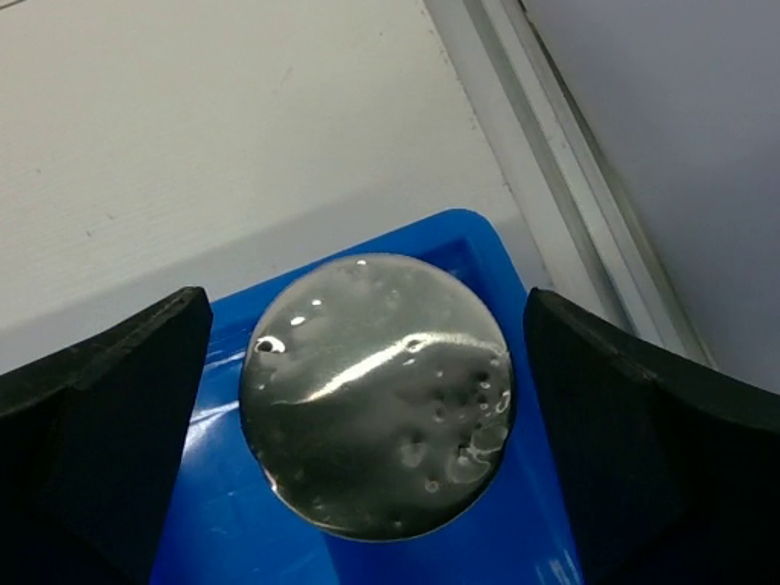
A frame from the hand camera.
Operator: Jaw opening for the silver-lidded jar seen at (377, 395)?
Robot: 0.05 m.
Operator: Which is closer: the silver-lidded jar seen at (377, 395), the metal rail seen at (538, 113)?
Robot: The silver-lidded jar.
Operator: please estimate depth for the blue compartmented tray seen at (209, 524)
Robot: 0.26 m.
